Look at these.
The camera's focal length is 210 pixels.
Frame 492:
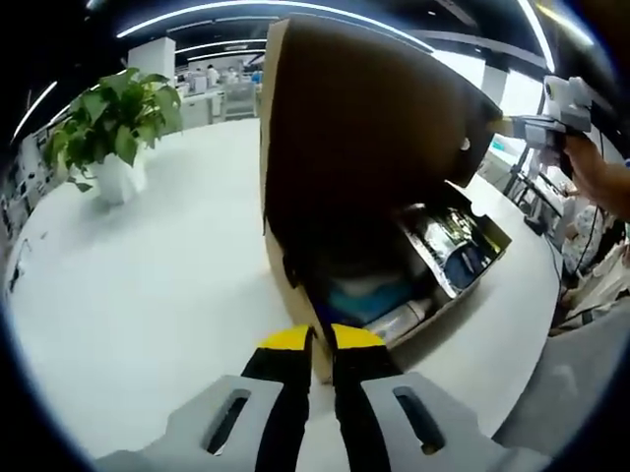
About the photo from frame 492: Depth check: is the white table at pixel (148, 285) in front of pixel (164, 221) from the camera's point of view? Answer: yes
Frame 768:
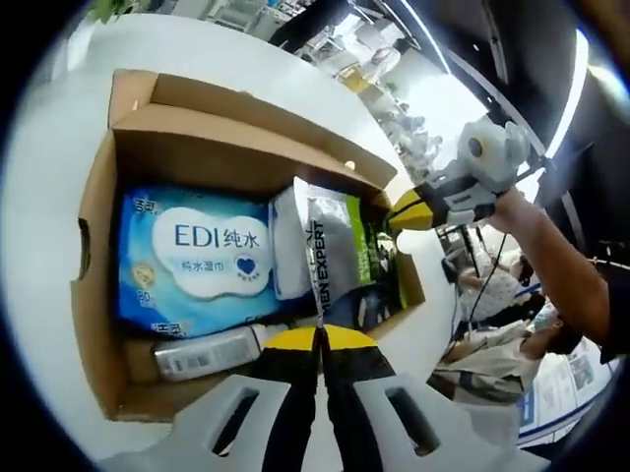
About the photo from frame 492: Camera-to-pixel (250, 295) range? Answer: approx. 219 mm
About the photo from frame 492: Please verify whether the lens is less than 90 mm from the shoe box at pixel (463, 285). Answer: no
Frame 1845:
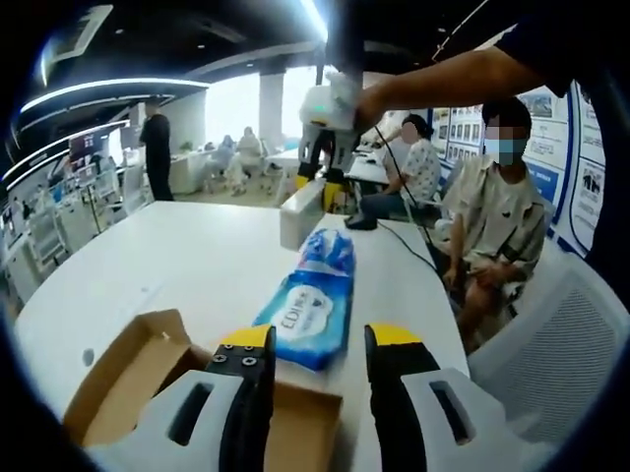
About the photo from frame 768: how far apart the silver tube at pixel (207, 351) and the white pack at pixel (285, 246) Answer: approx. 102 mm
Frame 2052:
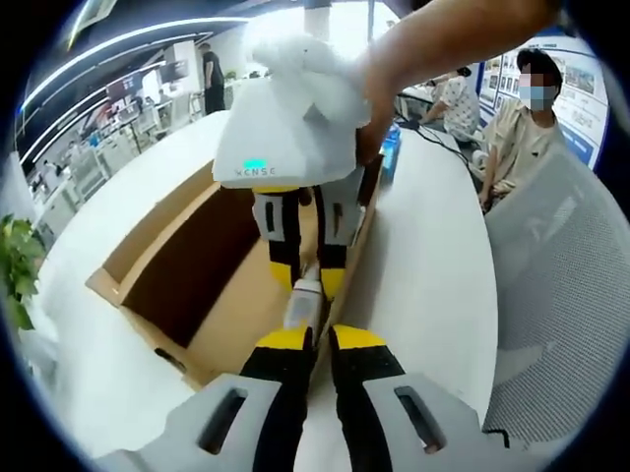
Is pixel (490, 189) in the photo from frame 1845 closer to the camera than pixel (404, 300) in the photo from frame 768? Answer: no
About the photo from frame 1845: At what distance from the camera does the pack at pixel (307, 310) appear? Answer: approx. 279 mm
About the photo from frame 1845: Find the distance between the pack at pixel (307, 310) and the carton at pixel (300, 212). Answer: approx. 137 mm
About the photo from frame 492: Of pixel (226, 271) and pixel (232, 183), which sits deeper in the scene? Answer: pixel (232, 183)
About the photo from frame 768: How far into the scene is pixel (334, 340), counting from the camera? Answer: approx. 88 mm
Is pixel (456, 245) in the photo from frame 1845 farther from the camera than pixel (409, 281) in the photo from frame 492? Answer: yes
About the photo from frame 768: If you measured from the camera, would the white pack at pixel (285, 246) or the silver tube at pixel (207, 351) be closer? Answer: the silver tube
